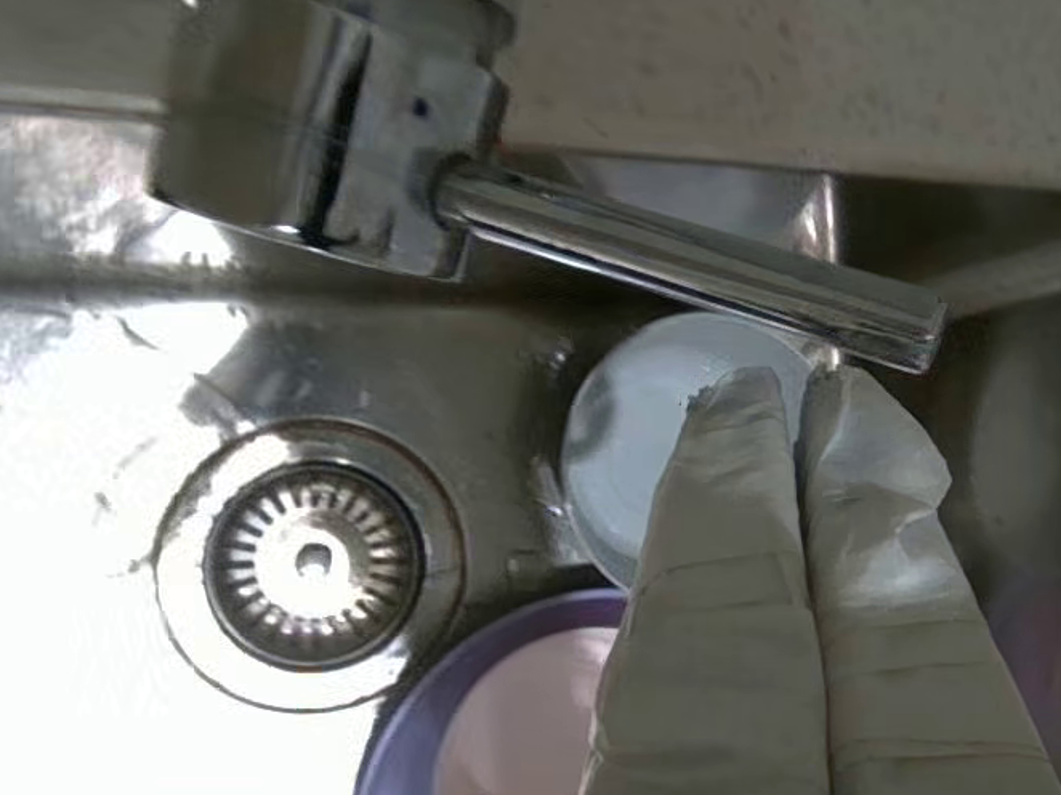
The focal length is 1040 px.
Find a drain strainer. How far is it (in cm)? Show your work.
Location: (306, 563)
Edge pixels: (203, 673), (410, 457)
Span in pixels = √((410 - 203)² + (673 - 457)²) = 299 px
Actual span ≈ 11.6 cm
Distance = focal length · actual span / span in pixels = 1040 · 11.6 / 299 = 40.3 cm
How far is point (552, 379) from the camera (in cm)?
43.7
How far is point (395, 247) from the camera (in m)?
0.140
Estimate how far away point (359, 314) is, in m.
0.407
